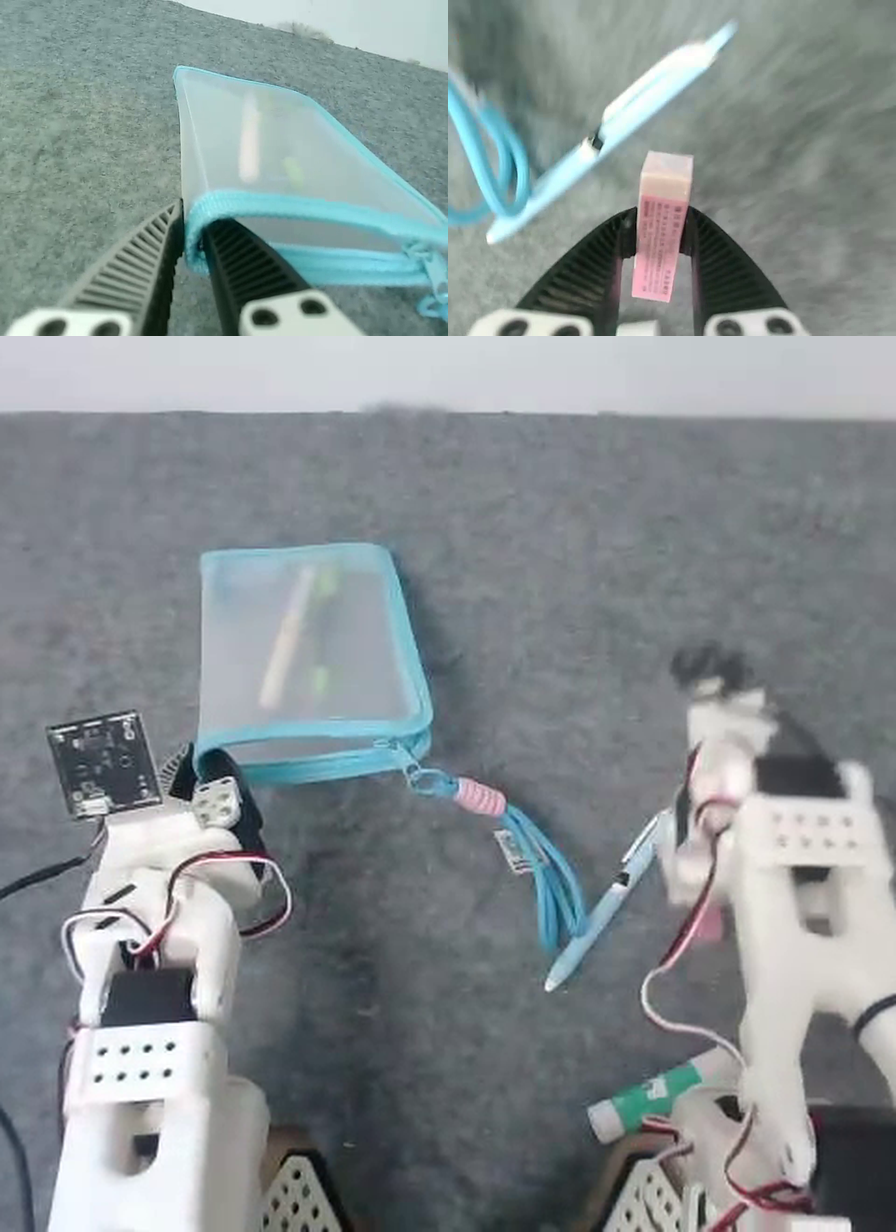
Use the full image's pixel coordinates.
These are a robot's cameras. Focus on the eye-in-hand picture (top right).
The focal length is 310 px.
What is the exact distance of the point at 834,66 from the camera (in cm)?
13.4

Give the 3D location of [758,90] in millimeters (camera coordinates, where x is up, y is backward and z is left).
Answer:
(34, -138, -35)

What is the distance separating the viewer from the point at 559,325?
7.1cm

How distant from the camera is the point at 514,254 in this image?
0.559 feet

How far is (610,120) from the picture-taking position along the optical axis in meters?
0.136

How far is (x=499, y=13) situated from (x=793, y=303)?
0.668 feet

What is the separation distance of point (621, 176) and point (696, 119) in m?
0.046

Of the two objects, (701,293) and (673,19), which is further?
(673,19)

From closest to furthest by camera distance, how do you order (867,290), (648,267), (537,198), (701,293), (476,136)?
(701,293) → (476,136) → (648,267) → (537,198) → (867,290)

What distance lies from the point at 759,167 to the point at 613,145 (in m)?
0.069

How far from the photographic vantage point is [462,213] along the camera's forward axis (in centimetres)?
13.4

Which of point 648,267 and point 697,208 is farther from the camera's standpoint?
point 697,208

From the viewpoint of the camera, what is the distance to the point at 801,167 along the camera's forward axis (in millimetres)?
151

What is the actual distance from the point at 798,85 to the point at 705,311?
0.102 metres

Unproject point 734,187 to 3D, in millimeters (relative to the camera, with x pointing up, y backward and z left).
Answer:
(-10, -156, -27)

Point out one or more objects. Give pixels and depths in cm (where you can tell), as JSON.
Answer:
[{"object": "cyan cord", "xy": [503, 161]}, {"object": "light-blue pen", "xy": [624, 134], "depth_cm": 13.9}, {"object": "pink eraser", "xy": [661, 224], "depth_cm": 11.7}]

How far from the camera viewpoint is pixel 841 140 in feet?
0.479

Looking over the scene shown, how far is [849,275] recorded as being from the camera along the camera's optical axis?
17.5 centimetres
